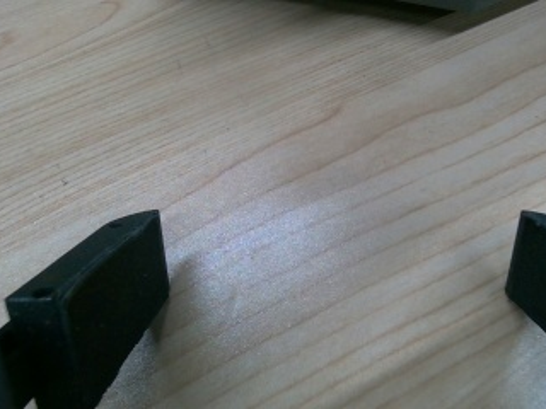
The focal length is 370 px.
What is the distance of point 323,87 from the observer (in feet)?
0.541

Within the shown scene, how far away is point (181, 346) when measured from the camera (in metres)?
0.120

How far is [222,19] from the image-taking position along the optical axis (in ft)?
0.623

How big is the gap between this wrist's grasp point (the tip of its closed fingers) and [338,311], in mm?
29

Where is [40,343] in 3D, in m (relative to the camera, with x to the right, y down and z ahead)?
(-0.039, 0.023, 0.064)

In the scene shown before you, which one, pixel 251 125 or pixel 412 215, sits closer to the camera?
pixel 412 215

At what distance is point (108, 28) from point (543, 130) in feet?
0.688

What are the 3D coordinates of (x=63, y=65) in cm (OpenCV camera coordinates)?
(-9.9, -6.6, 18.2)

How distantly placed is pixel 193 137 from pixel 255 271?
65 millimetres

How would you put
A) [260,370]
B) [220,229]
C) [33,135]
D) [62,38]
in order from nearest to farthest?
[260,370], [220,229], [33,135], [62,38]

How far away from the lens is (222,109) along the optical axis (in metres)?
0.163

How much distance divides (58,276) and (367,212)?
100 mm

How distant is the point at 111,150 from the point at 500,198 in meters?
0.155

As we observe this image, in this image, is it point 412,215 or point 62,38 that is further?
point 62,38

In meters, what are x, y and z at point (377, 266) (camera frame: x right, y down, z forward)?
(0.037, 0.022, 0.126)

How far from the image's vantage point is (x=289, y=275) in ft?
0.418

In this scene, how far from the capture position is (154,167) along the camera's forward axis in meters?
0.152

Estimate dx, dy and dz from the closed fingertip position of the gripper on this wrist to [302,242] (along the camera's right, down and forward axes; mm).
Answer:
(-7, 6, 20)

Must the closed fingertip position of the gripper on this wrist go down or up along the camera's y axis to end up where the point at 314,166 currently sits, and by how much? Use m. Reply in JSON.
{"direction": "up", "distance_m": 0.023}

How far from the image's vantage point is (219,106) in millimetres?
164

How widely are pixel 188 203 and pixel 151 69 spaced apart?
0.250ft

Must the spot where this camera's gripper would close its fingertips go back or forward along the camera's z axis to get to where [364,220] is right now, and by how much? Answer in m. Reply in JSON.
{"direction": "forward", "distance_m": 0.022}

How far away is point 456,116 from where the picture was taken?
15.3 cm

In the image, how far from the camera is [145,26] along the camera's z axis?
19.1 cm

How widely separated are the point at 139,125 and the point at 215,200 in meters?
0.052

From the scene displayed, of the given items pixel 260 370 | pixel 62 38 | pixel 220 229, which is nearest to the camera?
pixel 260 370

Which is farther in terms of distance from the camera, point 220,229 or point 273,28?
point 273,28
